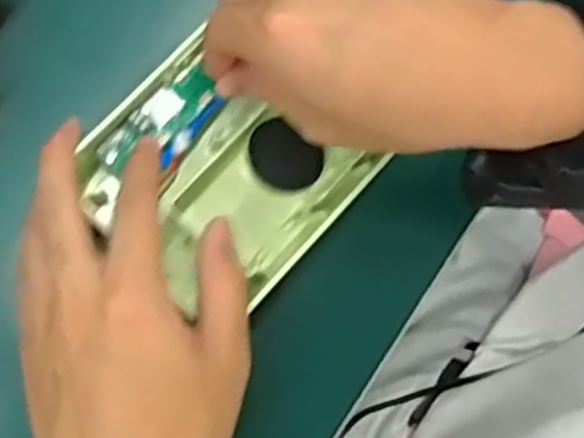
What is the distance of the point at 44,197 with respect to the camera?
0.316 metres

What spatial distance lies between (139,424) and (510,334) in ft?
0.705

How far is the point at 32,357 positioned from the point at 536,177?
8.70 inches

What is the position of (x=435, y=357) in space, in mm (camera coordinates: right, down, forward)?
(81, 78, 481)

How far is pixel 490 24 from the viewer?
30.5 cm

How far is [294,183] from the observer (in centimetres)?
39.5

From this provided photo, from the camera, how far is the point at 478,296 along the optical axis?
509mm

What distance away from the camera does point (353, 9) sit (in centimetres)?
29.7

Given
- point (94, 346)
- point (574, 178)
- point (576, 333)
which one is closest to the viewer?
point (94, 346)

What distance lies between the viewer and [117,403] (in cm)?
29.8

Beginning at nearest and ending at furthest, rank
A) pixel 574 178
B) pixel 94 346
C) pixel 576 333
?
1. pixel 94 346
2. pixel 574 178
3. pixel 576 333

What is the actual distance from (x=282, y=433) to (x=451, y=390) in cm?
9.1

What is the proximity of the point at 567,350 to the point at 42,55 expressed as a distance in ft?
0.968

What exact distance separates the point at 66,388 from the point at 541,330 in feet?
0.802

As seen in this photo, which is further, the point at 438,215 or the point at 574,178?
the point at 438,215

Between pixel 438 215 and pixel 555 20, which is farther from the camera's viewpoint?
pixel 438 215

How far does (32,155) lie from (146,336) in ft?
0.450

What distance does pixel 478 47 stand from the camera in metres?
0.300

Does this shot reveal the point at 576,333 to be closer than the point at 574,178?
No

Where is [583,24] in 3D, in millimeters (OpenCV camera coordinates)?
(110, -75, 311)

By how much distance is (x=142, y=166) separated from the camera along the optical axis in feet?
1.106

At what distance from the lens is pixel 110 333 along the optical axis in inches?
11.69

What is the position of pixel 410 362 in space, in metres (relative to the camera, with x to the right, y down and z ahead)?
(0.068, 0.084, 0.494)
